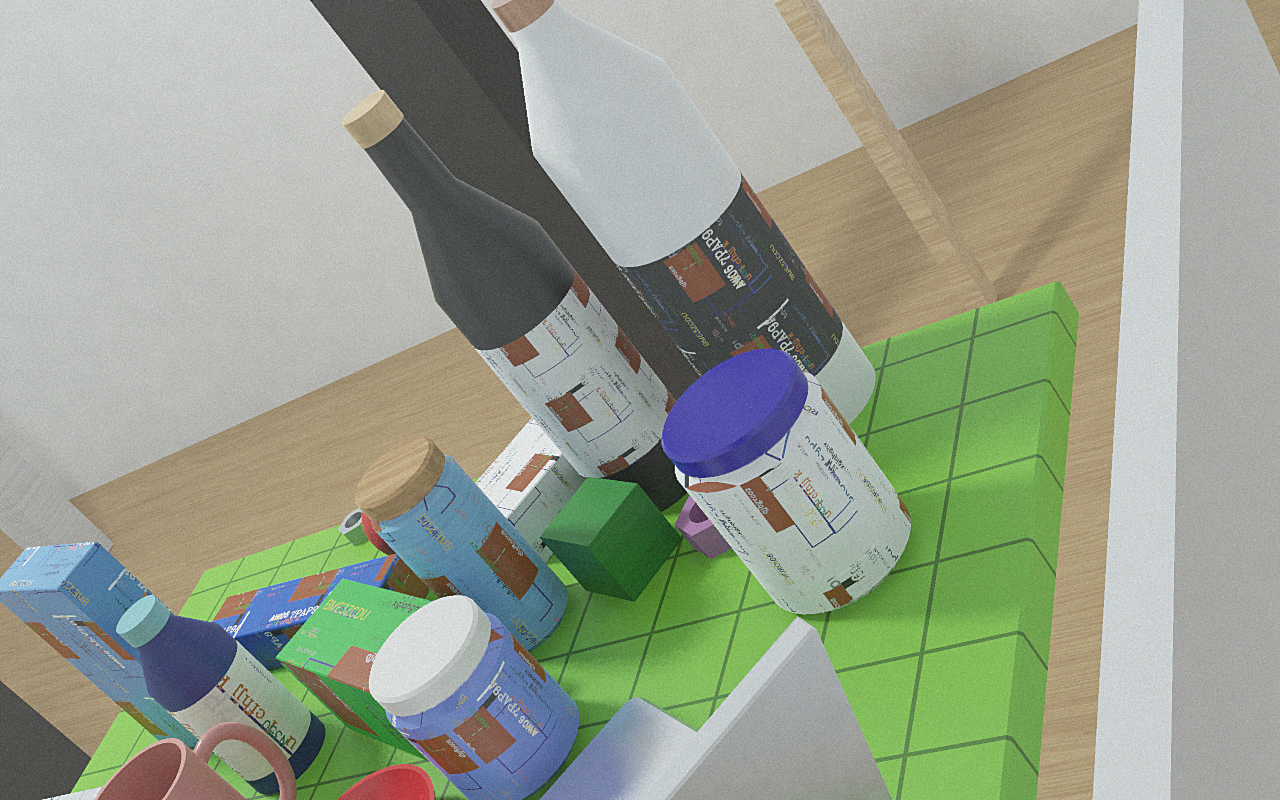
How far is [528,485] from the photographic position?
3.339 ft

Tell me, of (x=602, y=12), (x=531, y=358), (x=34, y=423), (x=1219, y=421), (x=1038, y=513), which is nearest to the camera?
(x=1219, y=421)

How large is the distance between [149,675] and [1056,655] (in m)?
1.33

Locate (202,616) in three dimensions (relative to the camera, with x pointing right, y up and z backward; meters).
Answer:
(-0.347, -0.172, -1.268)

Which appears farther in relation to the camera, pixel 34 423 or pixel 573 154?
pixel 34 423

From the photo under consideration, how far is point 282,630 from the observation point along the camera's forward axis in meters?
1.09

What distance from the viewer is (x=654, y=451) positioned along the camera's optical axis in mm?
971

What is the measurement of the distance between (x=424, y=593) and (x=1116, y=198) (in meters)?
1.92

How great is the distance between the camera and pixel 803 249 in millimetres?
3205

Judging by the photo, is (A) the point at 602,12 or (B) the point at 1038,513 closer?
(B) the point at 1038,513

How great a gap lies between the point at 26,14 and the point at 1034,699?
11.333 ft

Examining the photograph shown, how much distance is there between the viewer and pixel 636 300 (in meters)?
2.48

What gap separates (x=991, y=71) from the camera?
3222 mm

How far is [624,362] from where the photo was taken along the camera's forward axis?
3.135 feet

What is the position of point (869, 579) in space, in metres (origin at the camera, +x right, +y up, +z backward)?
(0.116, -0.091, -0.807)

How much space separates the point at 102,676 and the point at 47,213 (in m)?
3.19

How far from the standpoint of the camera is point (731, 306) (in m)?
0.89
